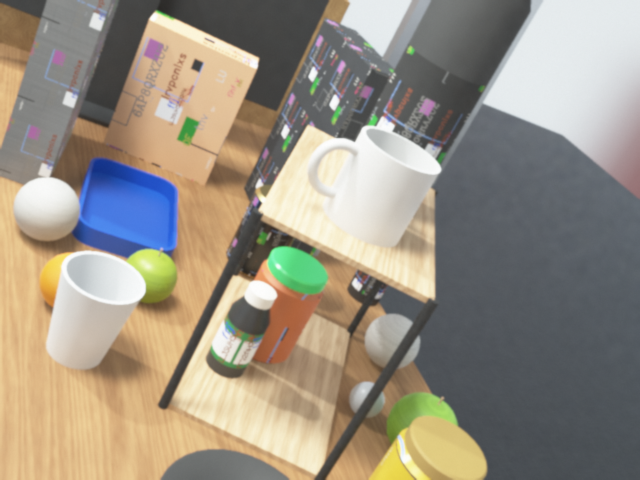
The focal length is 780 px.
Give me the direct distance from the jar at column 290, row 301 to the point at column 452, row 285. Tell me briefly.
roughly 219.1 cm

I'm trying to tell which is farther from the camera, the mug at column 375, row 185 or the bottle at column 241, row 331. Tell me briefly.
The bottle is the more distant one.

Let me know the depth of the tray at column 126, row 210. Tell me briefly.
Somewhere near 103.6 cm.

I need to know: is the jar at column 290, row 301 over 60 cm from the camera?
Yep.

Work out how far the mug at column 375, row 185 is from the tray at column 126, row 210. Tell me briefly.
Looks like 46.1 cm.

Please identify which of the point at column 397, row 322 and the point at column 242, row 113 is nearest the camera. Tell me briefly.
Should be the point at column 397, row 322.

